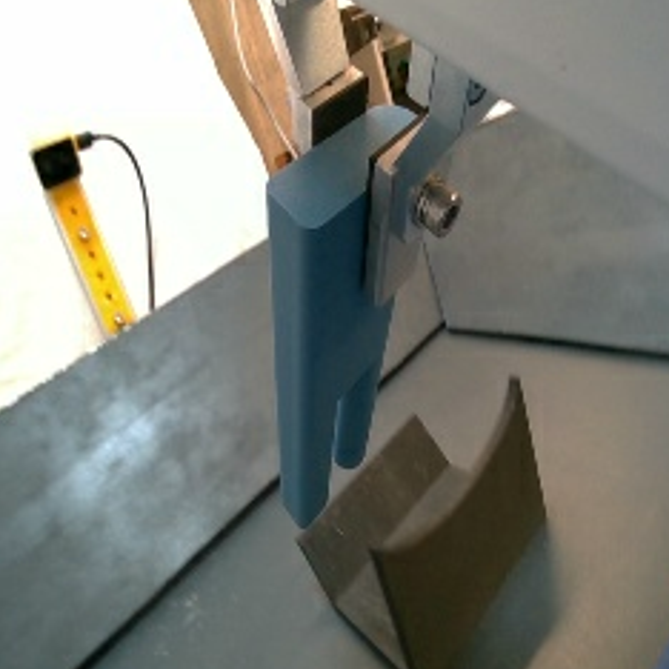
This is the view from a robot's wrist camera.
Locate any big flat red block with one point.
I can't tell, because I don't see any big flat red block.

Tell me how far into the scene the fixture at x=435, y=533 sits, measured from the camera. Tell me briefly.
Approximately 22.3 centimeters.

